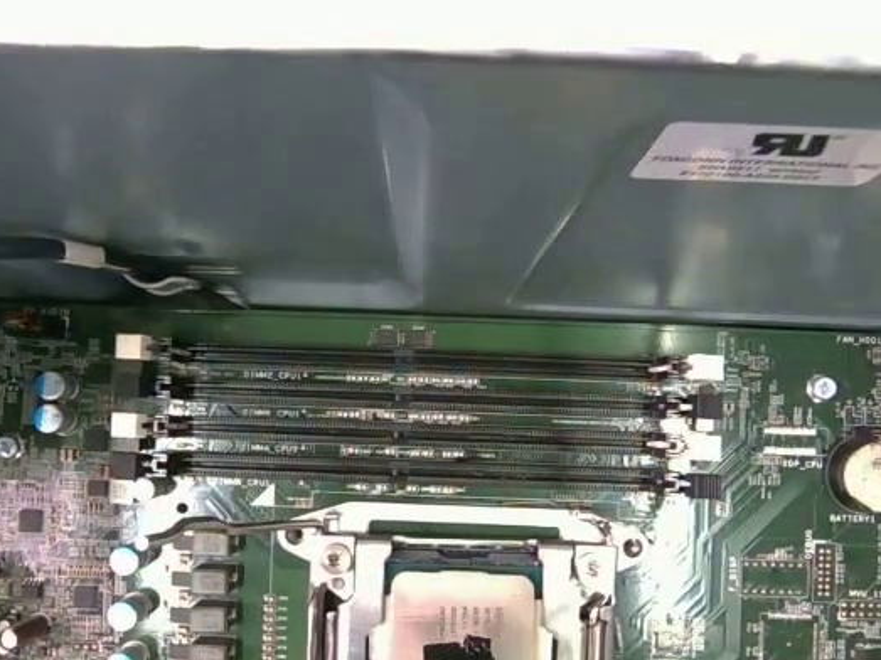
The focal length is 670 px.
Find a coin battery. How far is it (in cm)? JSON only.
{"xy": [873, 473], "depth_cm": 18.1}
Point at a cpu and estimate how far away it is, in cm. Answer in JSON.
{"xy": [427, 606], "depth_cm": 17.9}
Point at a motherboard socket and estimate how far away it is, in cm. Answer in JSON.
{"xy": [324, 633], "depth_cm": 18.3}
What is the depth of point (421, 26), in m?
0.061
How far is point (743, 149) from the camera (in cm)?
7.7
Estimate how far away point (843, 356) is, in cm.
18.8
